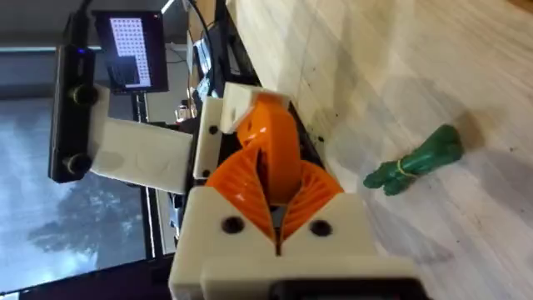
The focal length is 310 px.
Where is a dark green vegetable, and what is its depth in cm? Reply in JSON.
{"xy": [441, 151], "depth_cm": 23.6}
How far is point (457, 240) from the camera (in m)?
0.252
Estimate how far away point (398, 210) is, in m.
0.310
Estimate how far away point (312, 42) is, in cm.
42.2
